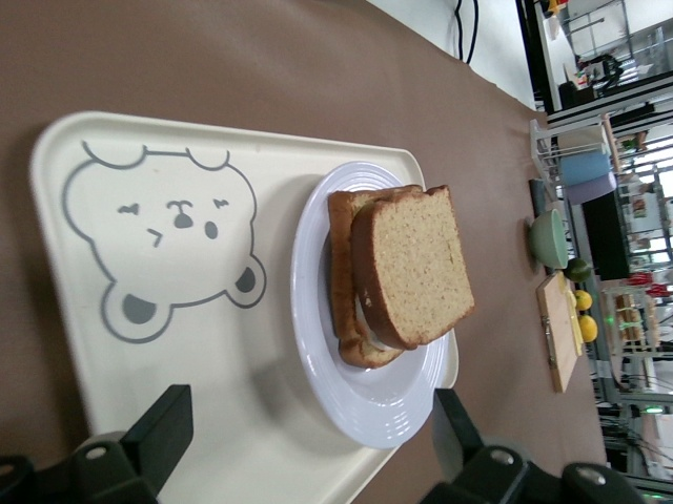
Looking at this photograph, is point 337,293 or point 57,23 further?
point 337,293

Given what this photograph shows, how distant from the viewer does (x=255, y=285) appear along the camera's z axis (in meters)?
0.265

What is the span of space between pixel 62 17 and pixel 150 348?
168 mm

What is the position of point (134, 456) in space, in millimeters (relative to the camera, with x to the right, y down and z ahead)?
(-58, 56, 114)

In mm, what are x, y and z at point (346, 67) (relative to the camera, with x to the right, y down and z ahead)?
(7, -185, 398)

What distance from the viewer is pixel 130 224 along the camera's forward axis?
206 mm

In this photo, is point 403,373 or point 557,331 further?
point 557,331

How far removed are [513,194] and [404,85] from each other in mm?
460

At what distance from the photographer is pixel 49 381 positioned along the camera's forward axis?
17.0cm

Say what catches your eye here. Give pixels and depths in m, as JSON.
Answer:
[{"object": "cream bear-printed tray", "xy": [158, 345], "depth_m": 0.207}, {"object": "pale plate", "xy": [390, 414], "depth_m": 0.318}]

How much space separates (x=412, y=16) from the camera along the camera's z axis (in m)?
0.562

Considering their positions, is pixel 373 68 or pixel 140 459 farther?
pixel 373 68

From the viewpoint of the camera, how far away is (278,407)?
0.264 metres

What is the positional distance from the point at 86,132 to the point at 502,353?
0.622m

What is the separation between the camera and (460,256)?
0.354m

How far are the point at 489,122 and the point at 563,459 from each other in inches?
28.31

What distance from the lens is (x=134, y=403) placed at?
194 mm

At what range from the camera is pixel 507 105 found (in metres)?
0.926
